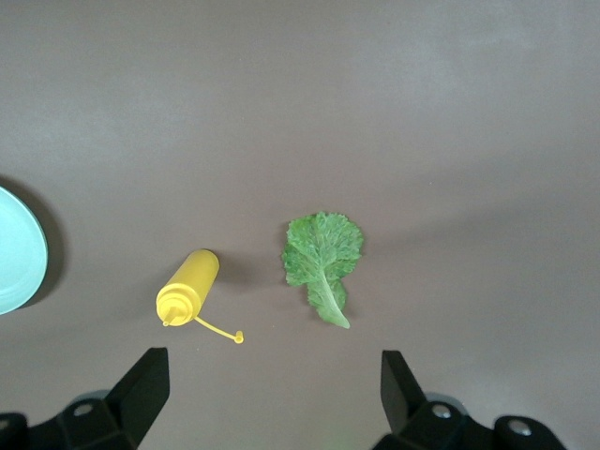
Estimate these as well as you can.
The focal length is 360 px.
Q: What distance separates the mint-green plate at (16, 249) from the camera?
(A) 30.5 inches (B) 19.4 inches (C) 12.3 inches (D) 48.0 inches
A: B
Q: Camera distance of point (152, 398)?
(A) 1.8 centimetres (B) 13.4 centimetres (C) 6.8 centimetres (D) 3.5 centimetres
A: B
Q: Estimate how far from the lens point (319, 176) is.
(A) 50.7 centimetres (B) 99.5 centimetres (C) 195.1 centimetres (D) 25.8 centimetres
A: A
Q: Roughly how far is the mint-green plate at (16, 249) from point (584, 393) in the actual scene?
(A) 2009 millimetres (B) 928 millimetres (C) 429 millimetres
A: B
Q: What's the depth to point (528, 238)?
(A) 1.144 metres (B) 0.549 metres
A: B
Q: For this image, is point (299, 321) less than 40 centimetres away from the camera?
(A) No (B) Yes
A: A
